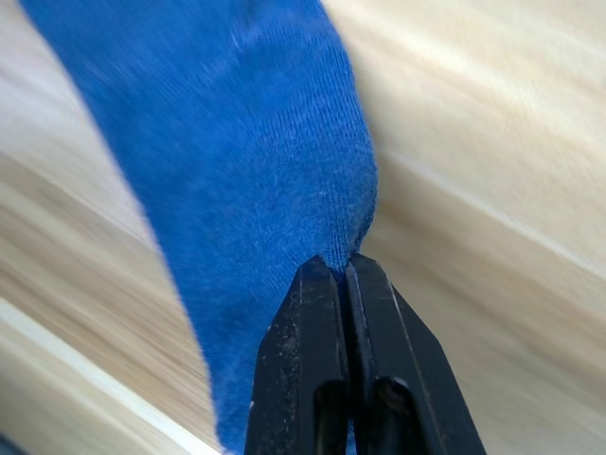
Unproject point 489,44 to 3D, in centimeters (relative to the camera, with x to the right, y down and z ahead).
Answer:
(6.4, -6.2, 12.5)

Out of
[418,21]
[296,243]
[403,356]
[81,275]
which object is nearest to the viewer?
[403,356]

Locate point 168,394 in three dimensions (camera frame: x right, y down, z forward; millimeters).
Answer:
(-56, 70, 151)

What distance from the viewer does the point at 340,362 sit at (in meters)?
0.061

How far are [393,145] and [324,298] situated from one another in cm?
6.7

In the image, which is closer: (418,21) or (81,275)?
(418,21)

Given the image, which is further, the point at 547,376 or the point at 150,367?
the point at 150,367

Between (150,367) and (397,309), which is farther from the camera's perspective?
(150,367)

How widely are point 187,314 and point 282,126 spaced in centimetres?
7.5

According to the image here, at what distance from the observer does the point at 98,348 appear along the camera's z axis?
16.2cm

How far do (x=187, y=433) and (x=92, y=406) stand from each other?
50 mm

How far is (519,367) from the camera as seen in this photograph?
12.4 cm

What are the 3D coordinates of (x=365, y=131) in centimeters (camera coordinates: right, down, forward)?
(2.0, -3.0, 11.6)

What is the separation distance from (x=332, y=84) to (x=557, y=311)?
0.106 m

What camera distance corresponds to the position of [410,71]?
0.124m

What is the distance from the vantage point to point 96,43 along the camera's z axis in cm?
14.2

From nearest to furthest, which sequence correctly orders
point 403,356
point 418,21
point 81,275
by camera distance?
point 403,356 < point 418,21 < point 81,275

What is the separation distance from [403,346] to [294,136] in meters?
0.075

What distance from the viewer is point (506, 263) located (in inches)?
4.90

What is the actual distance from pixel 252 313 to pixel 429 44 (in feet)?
0.352

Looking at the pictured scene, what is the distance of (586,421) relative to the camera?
0.122 metres

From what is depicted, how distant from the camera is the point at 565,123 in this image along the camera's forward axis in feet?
0.397

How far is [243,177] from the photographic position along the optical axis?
12.4 centimetres
